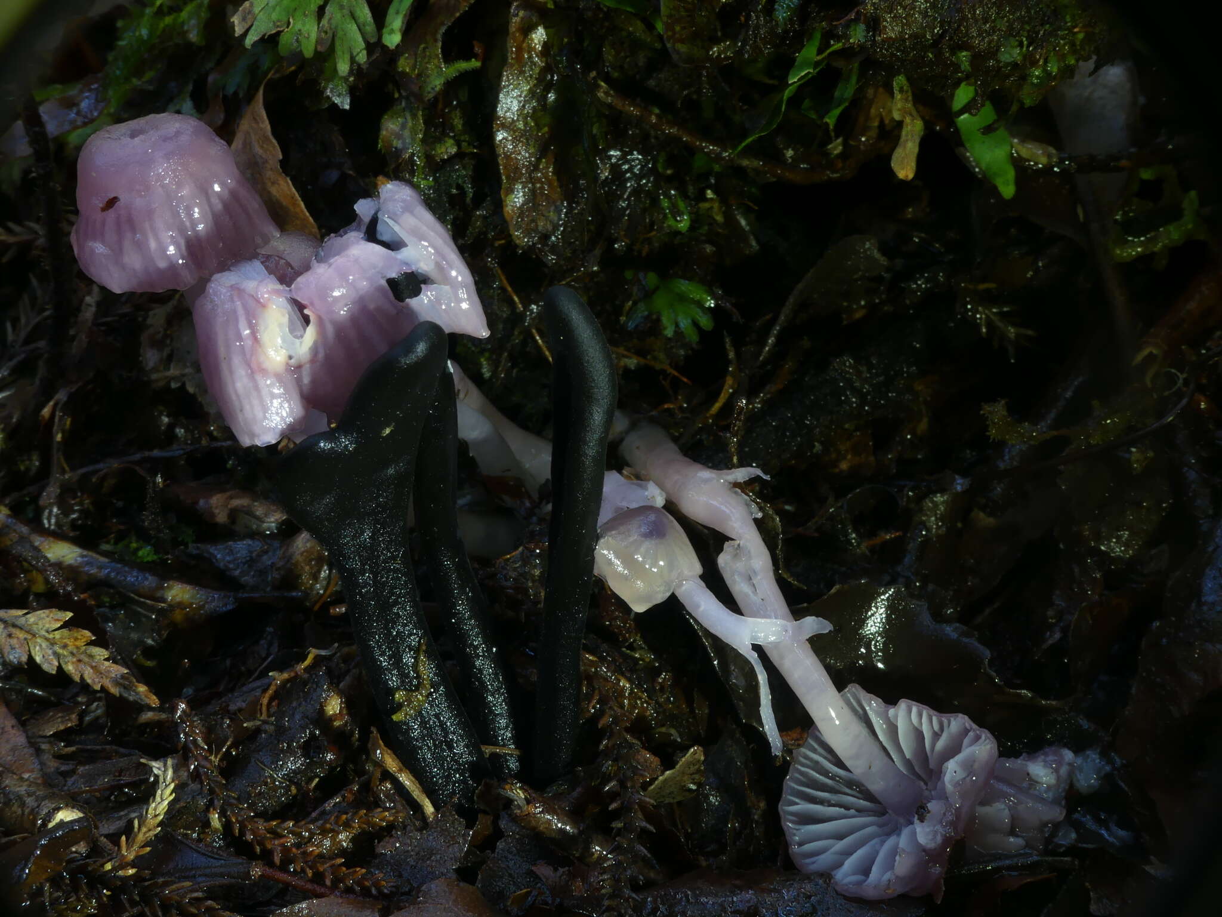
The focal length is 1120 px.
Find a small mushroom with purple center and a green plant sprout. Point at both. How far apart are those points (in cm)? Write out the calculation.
Small mushroom with purple center: pixel (677, 570), depth ≈ 11.6 cm
Green plant sprout: pixel (792, 85), depth ≈ 12.2 cm
Difference across the image ≈ 5.4 cm
Depth difference = 12.2 − 11.6 = 0.6 cm
Distance = √(difference across the image² + depth difference²) = √(5.4² + 0.6²) = 5.4 cm
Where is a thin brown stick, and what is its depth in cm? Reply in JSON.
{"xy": [523, 312], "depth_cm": 14.5}
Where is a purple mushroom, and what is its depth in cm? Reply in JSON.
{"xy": [857, 739], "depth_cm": 11.9}
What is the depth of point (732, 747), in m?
0.125
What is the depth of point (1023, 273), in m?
0.148
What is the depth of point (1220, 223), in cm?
13.5
